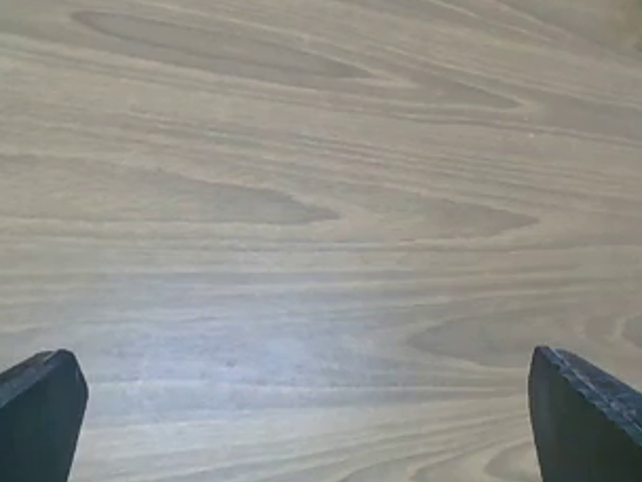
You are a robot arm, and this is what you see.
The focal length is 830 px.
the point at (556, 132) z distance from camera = 50.6 cm
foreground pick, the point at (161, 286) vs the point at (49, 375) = the point at (49, 375)
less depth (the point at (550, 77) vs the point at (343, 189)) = the point at (343, 189)
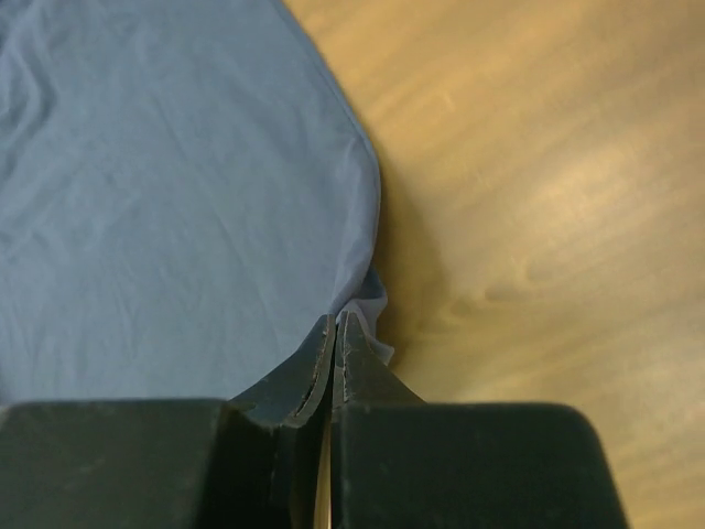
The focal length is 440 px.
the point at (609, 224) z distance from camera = 20.7 cm
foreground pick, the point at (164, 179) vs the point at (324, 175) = the point at (324, 175)
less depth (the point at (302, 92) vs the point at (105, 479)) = the point at (105, 479)
